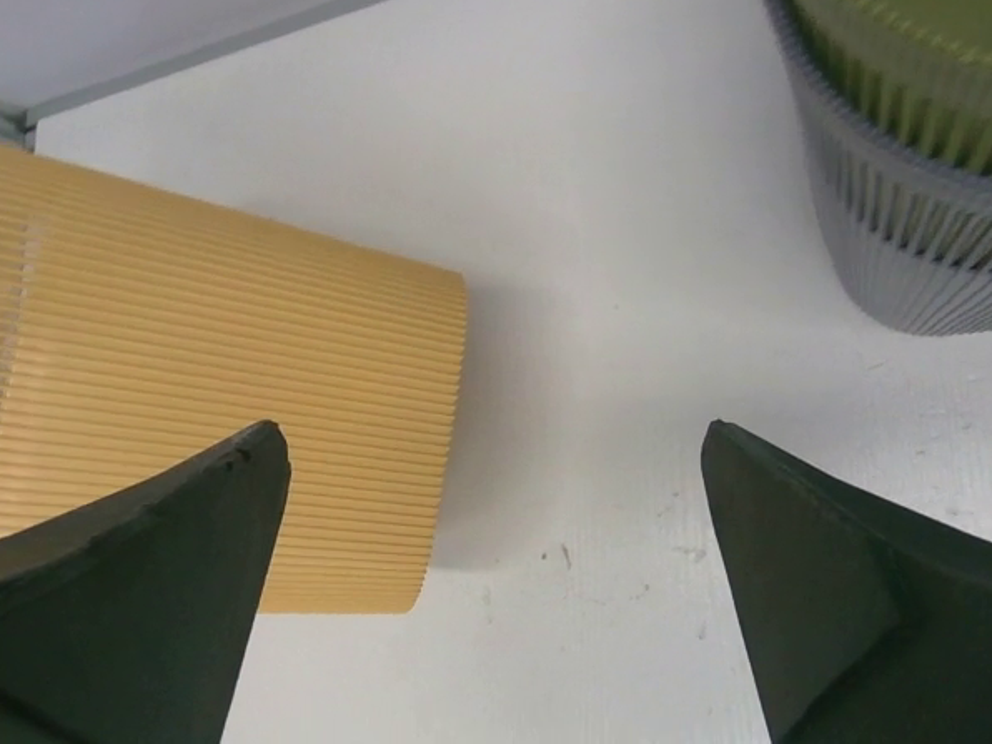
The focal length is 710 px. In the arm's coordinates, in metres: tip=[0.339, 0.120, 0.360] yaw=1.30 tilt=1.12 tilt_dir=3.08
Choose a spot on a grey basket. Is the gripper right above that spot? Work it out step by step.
Grey basket: pixel (967, 252)
Going straight down, the gripper lands at: (708, 470)
Gap right in the picture ≈ 0.113 m
Gap up in the picture ≈ 0.060 m
Picture right, in the arm's axes = (cos(yaw), sin(yaw)) = (cos(1.30), sin(1.30)) = (0.267, 0.964)
Picture up, in the arm's axes = (-sin(yaw), cos(yaw)) = (-0.964, 0.267)
Move = gap right · picture right + gap up · picture up = 0.113 · (0.267, 0.964) + 0.060 · (-0.964, 0.267) = (-0.028, 0.125) m
Target = tip + move = (0.339, 0.120) + (-0.028, 0.125) = (0.311, 0.245) m
Length of the move = √((-0.028)² + 0.125²) = 0.128 m
Lined up (within 0.02 m)? 0.128 ≥ 0.02, so no
